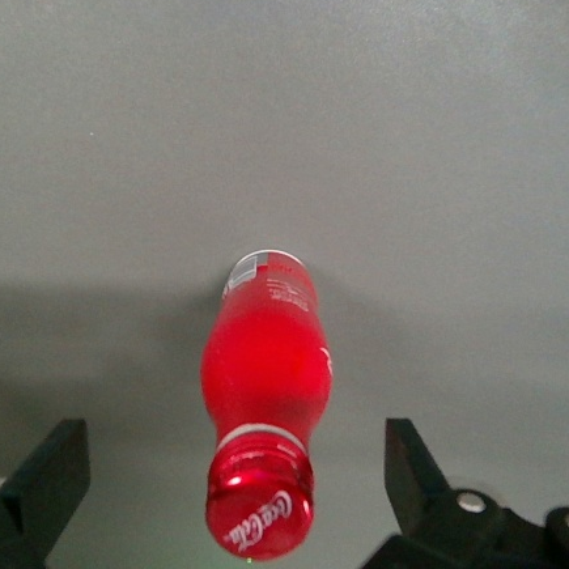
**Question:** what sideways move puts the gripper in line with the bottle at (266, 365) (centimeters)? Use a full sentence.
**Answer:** The left/right displacement of the bottle at (266, 365) relative to the tool tip is 1.1 centimeters to the right.

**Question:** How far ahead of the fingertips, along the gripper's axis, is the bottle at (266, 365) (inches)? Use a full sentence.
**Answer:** Along where the gripper points, the separation between its tips and the bottle at (266, 365) is 0.7 inches.

